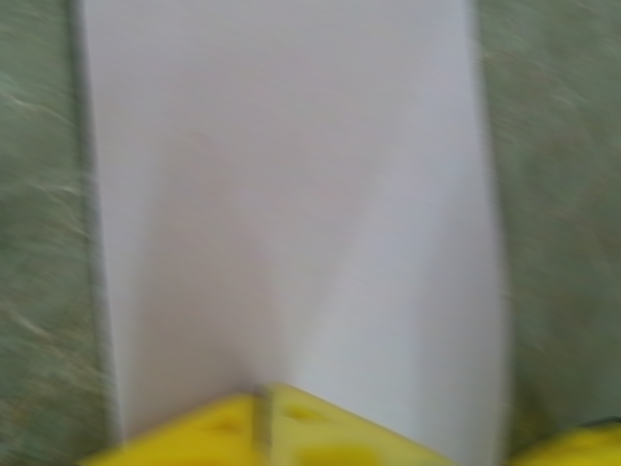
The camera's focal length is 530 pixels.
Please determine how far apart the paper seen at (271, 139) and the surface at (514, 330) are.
around 90 millimeters
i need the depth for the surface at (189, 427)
around 76 millimeters
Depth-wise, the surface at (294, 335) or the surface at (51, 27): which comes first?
the surface at (51, 27)
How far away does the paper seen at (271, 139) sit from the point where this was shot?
around 96 millimeters
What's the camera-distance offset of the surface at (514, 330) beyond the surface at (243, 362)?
around 54 millimeters
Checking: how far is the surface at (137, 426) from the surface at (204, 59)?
around 60 millimeters
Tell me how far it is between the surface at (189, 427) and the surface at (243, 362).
around 19 millimeters
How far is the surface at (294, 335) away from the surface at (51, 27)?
around 65 millimeters
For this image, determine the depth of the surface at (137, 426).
around 80 millimeters
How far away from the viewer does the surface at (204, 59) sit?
around 87 millimeters
